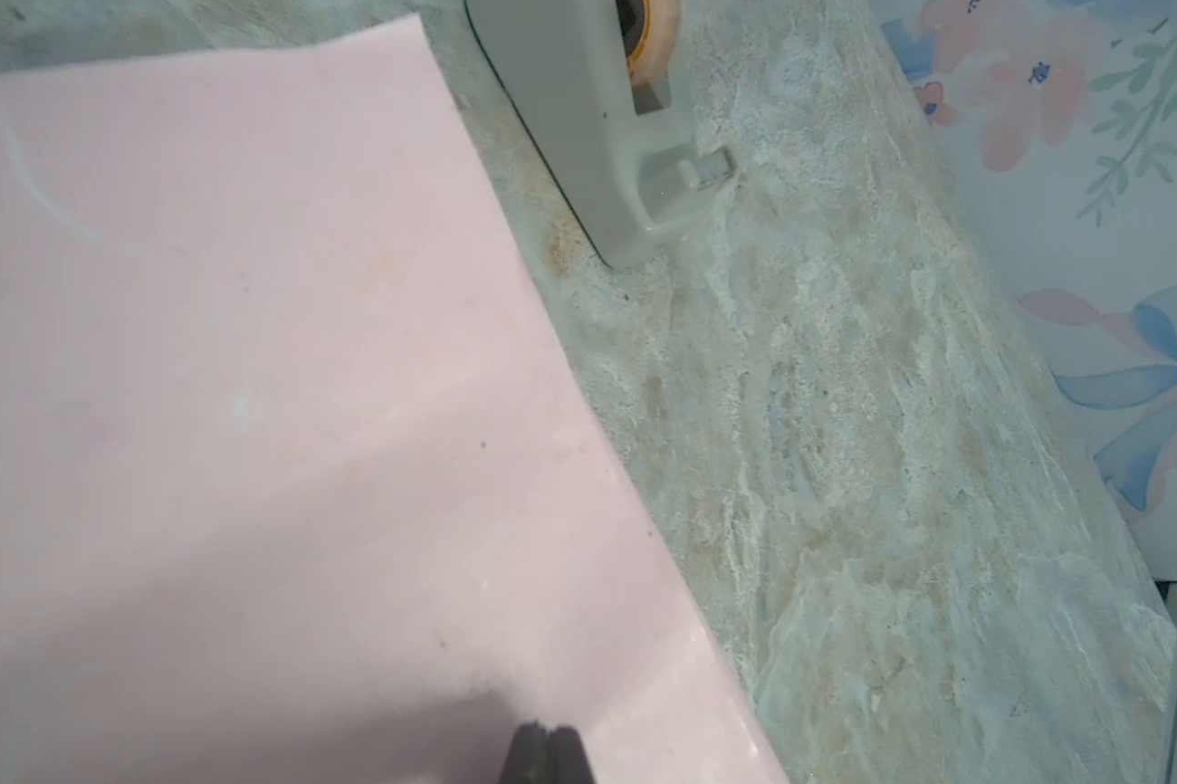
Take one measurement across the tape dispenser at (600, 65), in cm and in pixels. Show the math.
True size ~ 6.5 cm
Edges: (517, 112), (680, 21)
Apparent size = sqrt((680 - 517)**2 + (112 - 21)**2) = 187 px
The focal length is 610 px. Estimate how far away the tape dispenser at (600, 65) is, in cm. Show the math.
Distance = focal length * true size / apparent size = 610 * 6.5 / 187 = 21.2 cm
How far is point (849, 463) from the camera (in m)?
0.30
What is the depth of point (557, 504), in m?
0.11
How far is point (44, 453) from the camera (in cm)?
7.2
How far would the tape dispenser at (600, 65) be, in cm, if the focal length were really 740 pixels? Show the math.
Distance = focal length * true size / apparent size = 740 * 6.5 / 187 = 25.7 cm
